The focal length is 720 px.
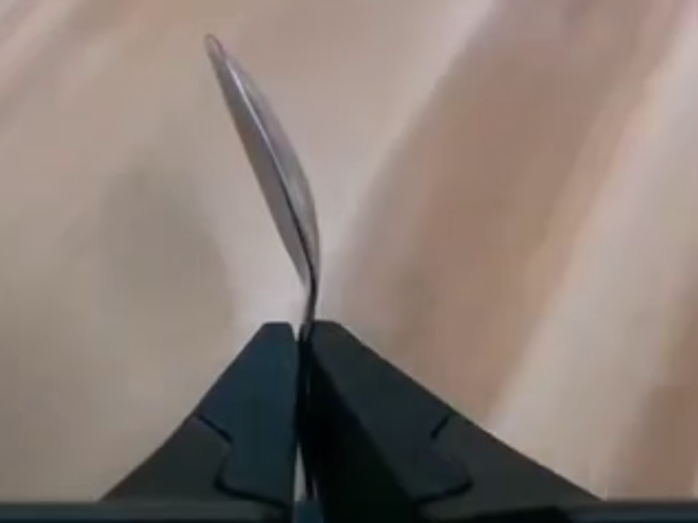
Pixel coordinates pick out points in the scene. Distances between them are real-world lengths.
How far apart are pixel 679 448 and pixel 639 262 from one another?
0.129 feet

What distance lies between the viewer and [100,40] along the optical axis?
137 millimetres

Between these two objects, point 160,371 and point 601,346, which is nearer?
point 160,371

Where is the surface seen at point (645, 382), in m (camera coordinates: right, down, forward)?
(0.060, 0.025, 0.159)

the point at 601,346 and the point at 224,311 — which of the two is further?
the point at 601,346

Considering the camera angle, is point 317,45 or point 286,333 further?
point 317,45

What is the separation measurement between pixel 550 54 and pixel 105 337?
12.3 centimetres

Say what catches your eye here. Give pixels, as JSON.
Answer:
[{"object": "spoon", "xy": [302, 320]}]

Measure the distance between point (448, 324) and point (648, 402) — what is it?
0.150 ft

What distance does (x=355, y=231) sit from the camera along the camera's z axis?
0.14 meters

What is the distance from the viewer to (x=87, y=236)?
0.410ft

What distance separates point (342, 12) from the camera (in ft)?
0.53

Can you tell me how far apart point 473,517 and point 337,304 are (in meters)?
0.09

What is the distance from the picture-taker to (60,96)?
0.13 m

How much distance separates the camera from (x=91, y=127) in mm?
131

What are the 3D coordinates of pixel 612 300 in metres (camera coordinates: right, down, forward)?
(0.055, 0.008, 0.163)

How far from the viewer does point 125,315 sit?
0.405ft

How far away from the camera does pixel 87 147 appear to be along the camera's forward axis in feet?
0.43
